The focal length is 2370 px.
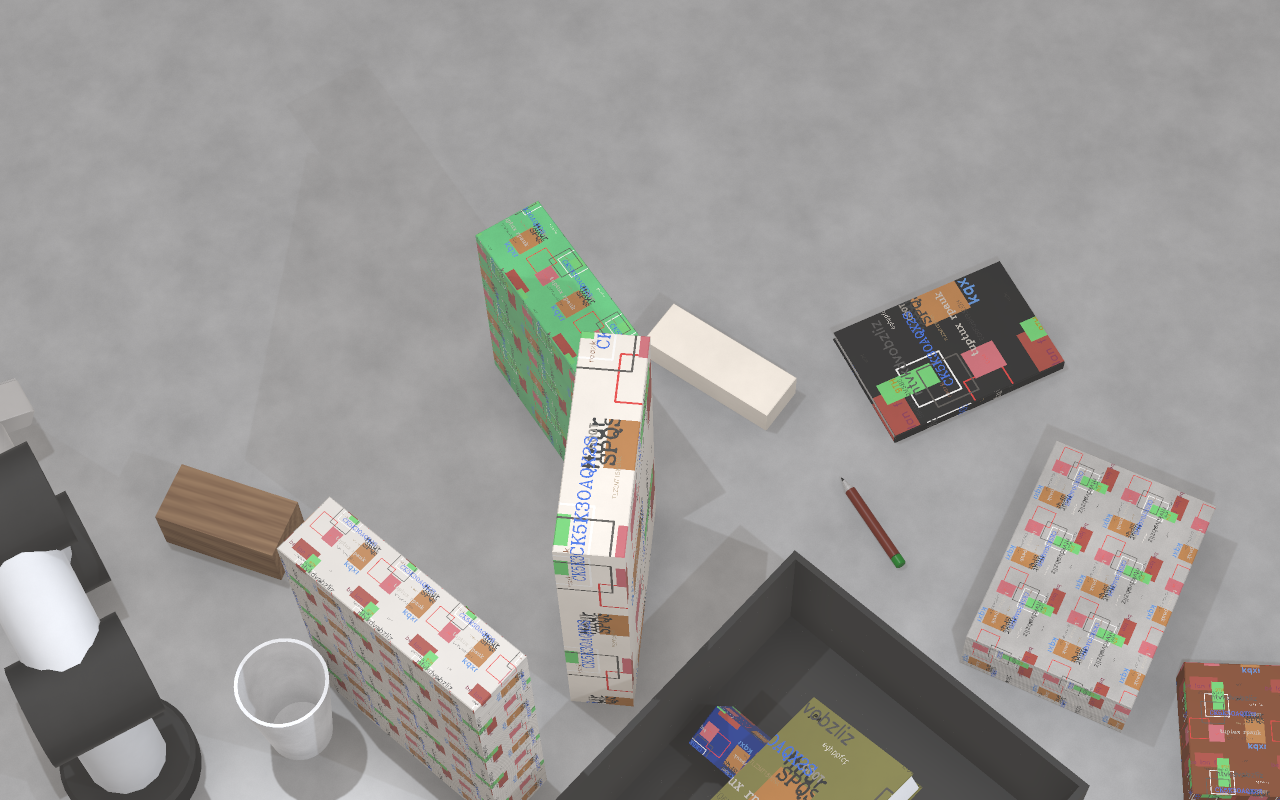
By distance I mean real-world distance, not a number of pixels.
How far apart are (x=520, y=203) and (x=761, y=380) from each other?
307 millimetres

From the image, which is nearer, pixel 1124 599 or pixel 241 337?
pixel 1124 599

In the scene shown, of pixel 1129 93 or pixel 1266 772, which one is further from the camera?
pixel 1129 93

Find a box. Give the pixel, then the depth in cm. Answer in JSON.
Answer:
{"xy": [415, 658], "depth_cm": 173.1}

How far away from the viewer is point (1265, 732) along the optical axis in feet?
6.357

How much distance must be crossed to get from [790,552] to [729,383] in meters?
0.163

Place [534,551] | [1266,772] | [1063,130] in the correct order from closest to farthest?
[1266,772] < [534,551] < [1063,130]

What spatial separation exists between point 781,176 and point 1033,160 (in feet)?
0.788

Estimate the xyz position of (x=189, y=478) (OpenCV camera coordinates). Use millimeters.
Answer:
(-390, 68, 2052)

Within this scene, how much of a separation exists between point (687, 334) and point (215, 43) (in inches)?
22.91

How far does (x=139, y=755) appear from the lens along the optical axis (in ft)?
6.198

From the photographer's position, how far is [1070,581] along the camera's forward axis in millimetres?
1982

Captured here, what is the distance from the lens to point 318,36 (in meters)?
2.338

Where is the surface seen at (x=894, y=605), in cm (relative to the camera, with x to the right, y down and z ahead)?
(21.9, 17.7, 203.8)

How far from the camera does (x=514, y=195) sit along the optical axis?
224.5 cm

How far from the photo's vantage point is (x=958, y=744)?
195.9 centimetres

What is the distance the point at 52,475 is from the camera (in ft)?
6.935

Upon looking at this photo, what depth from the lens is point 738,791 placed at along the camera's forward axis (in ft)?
6.053
